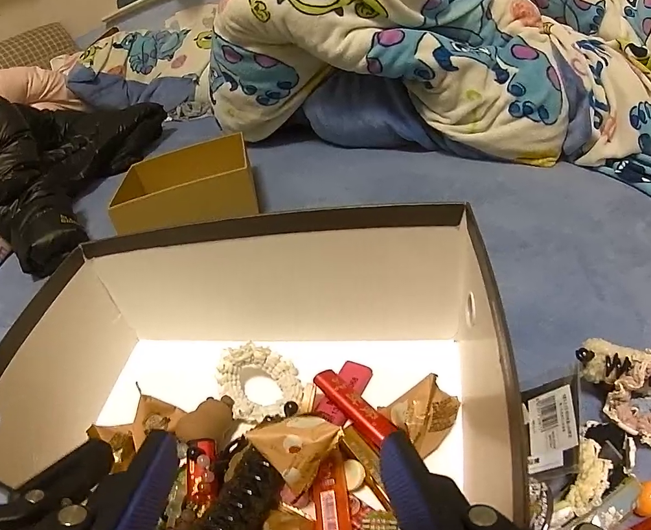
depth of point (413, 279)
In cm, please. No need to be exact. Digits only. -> 27
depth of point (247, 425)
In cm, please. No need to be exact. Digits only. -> 27
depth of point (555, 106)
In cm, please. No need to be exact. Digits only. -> 50
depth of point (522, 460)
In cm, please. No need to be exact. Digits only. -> 11
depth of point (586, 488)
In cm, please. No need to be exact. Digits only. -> 16
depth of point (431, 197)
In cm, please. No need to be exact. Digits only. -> 50
